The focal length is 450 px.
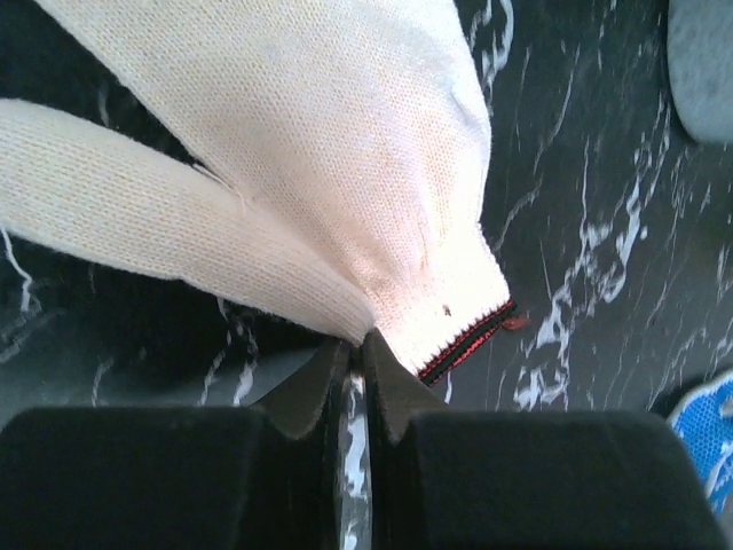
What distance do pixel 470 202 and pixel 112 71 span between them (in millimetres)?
104

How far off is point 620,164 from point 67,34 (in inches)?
8.83

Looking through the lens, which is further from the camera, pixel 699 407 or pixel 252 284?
pixel 699 407

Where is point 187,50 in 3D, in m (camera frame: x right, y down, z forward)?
(-0.039, -0.052, 0.101)

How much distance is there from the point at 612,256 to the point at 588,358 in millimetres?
56

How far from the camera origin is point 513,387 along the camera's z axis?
21.3 centimetres

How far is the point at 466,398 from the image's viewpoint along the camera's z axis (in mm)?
196

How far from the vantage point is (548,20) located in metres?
0.17

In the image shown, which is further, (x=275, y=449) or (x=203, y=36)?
(x=203, y=36)

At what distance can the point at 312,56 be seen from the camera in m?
0.11

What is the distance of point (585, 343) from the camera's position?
23.7cm

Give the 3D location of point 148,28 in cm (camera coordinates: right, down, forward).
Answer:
(-4.6, -5.5, 9.8)

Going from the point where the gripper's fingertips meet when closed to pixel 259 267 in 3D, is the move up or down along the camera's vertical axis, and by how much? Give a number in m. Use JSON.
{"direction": "up", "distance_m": 0.022}

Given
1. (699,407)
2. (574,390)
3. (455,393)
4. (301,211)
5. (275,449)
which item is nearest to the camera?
(275,449)

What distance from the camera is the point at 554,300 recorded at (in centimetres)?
21.4

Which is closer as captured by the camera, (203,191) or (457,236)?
(203,191)

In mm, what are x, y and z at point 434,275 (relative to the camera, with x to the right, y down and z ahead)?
(26, -1, 152)

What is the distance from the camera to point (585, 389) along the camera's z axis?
0.817ft

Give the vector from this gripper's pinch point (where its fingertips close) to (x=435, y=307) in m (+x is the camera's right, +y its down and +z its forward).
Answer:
(0.028, -0.009, 0.009)

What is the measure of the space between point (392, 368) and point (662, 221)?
0.743 feet

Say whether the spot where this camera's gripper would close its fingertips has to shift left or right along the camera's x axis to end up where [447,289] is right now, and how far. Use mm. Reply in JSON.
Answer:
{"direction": "right", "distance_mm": 32}

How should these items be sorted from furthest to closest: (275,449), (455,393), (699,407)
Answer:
(699,407), (455,393), (275,449)

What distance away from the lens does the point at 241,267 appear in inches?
4.39

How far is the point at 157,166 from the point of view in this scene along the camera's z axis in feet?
0.34

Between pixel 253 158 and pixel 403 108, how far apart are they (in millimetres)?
43

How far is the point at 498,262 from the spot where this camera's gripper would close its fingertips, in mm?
74

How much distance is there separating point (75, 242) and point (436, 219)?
0.319 ft
